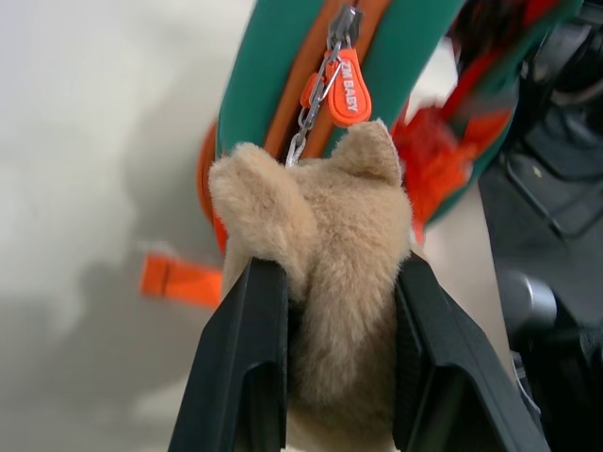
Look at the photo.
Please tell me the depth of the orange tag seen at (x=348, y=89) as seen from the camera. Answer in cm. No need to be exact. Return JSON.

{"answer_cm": 13}

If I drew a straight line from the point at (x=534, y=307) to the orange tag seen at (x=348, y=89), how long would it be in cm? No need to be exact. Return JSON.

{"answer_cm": 39}

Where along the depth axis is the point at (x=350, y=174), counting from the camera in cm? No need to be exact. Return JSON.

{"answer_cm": 9}

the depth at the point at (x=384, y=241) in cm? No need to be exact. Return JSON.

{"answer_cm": 7}

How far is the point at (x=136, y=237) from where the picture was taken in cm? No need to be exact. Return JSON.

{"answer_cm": 25}

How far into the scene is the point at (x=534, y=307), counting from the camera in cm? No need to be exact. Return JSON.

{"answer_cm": 41}

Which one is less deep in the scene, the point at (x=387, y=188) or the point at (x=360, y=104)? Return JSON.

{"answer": "point at (x=387, y=188)"}

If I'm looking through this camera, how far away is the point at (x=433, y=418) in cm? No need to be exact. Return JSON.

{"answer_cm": 6}

